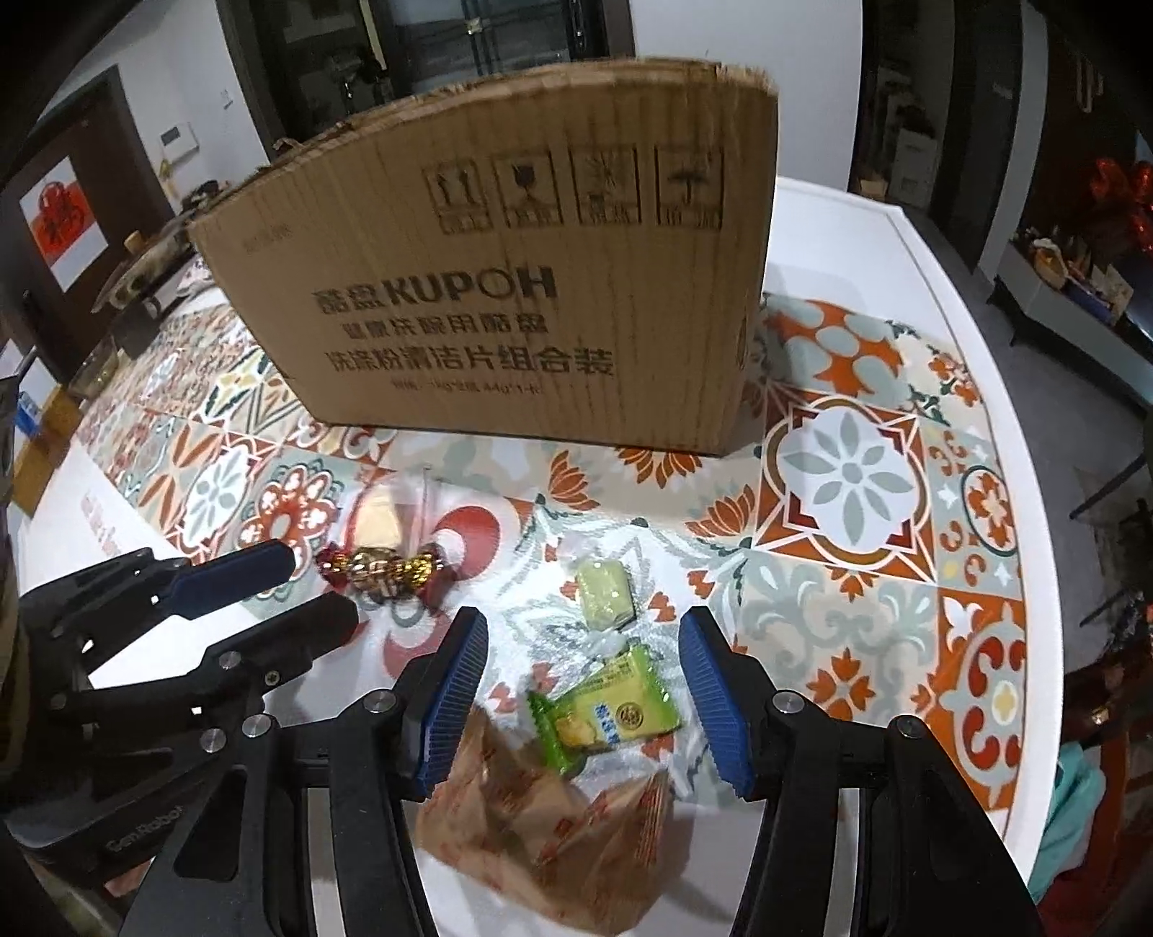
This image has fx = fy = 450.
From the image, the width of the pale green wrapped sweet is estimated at 20 mm.
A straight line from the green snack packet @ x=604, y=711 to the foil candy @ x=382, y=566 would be 103 mm long.
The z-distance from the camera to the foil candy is 166 mm.
